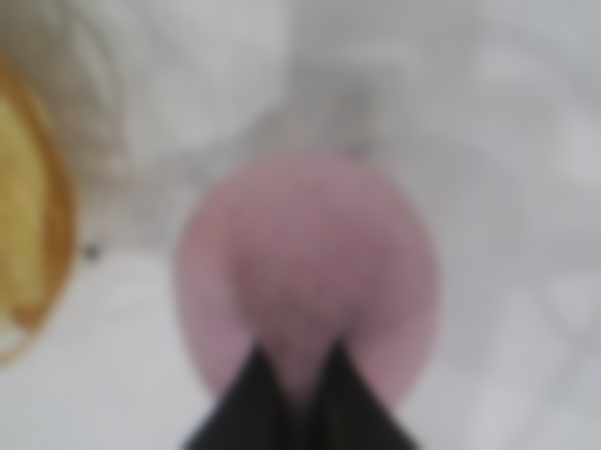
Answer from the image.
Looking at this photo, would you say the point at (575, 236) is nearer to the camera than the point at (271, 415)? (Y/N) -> N.
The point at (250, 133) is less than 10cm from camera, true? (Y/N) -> N.
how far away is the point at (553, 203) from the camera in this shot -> 16.7cm.
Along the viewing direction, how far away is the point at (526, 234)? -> 17.2cm.
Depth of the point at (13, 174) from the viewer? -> 16.2cm.
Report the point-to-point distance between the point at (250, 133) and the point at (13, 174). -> 6.1cm.
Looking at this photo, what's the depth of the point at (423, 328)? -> 18.5cm.
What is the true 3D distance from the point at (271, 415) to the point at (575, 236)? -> 11.4cm.
